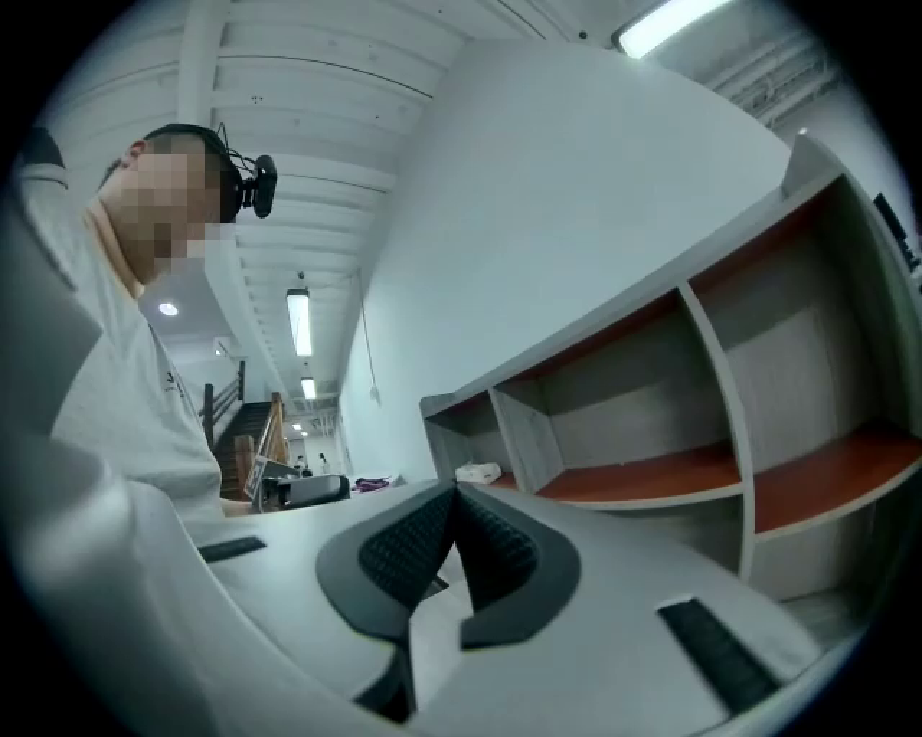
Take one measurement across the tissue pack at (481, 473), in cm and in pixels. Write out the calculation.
Actual size ≈ 11.6 cm
Endpoints: (455, 473), (502, 473)
Size in pixels = 502 - 455 = 47 px
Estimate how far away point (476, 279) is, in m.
0.60
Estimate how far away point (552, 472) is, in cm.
37.8
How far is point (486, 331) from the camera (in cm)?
57.8
